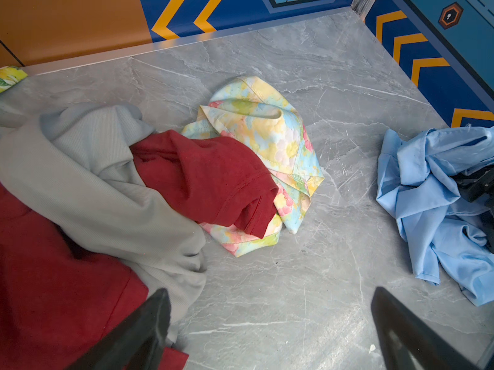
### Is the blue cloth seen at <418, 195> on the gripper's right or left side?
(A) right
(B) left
(A)

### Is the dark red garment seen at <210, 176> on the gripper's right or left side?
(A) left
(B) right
(A)

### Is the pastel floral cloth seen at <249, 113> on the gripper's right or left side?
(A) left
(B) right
(A)

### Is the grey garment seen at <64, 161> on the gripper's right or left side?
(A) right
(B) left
(B)

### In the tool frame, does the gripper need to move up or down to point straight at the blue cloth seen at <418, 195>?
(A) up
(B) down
(B)

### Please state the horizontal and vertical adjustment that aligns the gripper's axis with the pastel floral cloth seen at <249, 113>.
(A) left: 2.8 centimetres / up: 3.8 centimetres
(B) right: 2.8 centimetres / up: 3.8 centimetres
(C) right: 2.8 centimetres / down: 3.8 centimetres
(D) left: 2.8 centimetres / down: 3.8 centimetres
(A)

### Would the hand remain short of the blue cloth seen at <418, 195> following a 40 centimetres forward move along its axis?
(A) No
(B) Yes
(A)

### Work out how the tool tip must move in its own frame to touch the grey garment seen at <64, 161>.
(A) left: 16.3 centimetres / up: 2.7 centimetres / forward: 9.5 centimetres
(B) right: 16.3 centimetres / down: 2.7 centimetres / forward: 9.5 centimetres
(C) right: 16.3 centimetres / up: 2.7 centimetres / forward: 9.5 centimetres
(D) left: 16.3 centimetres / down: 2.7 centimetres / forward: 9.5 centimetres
(A)

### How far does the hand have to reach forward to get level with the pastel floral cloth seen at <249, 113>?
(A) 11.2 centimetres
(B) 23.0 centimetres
(B)

